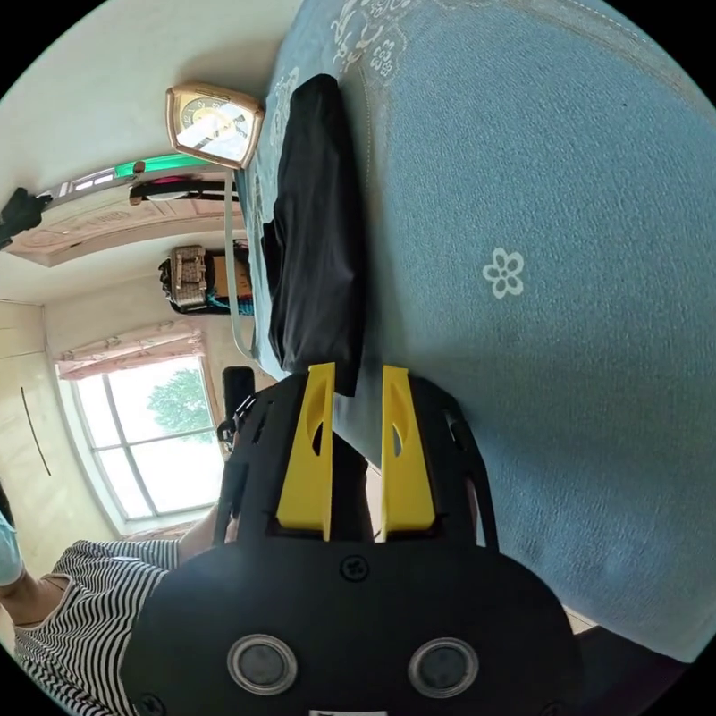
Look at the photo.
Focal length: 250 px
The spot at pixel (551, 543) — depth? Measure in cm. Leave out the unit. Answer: 8.8
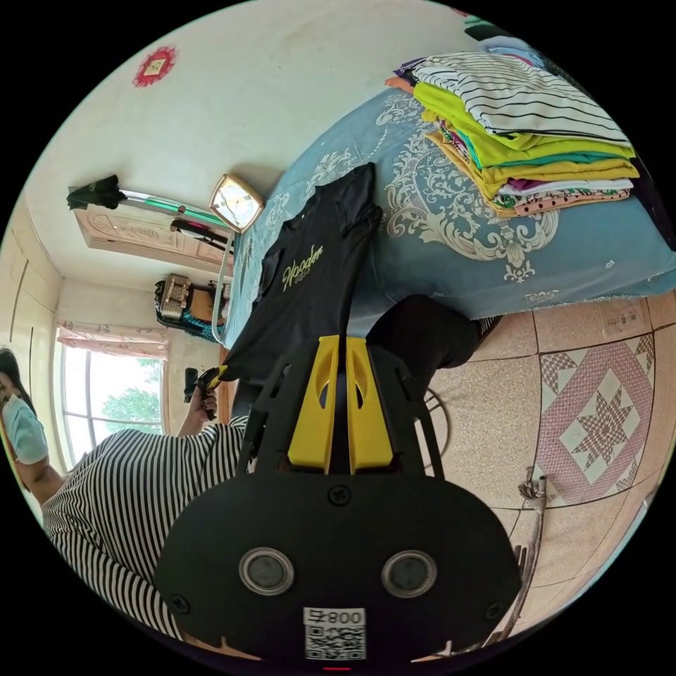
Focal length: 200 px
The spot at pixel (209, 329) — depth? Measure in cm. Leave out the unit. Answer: 280.1
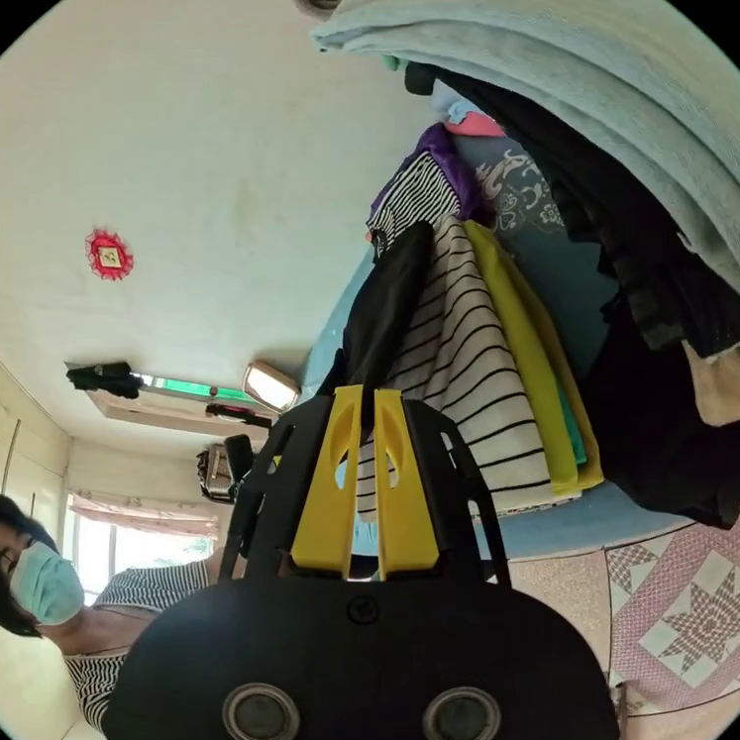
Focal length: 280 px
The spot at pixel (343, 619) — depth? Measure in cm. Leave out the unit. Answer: 3.9
